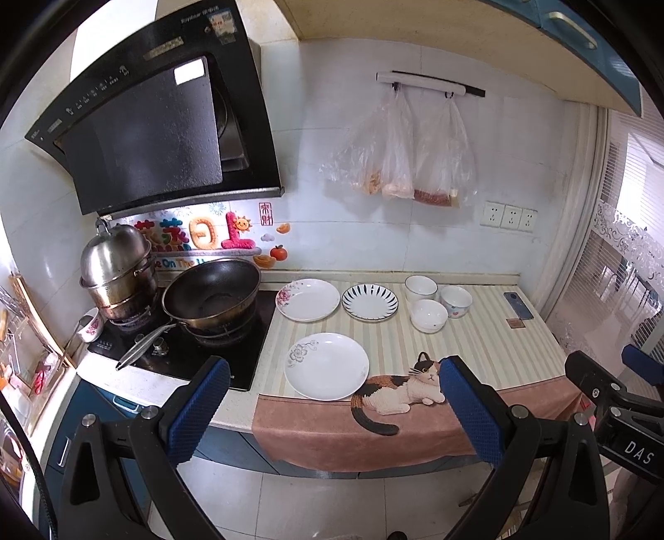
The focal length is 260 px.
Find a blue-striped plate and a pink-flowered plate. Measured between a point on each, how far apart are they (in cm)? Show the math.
Blue-striped plate: pixel (369, 302), depth ≈ 82.9 cm
Pink-flowered plate: pixel (308, 299), depth ≈ 84.1 cm
Difference across the image ≈ 20.0 cm
Depth difference = 84.1 − 82.9 = 1.2 cm
Total distance = √(difference across the image² + depth difference²) = √(20.0² + 1.2²) = 20.0 cm
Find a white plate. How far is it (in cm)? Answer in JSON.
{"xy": [327, 366], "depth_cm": 62.2}
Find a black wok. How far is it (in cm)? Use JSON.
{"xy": [211, 295], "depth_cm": 73.9}
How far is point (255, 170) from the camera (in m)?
0.614
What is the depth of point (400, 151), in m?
0.578
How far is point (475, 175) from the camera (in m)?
0.617
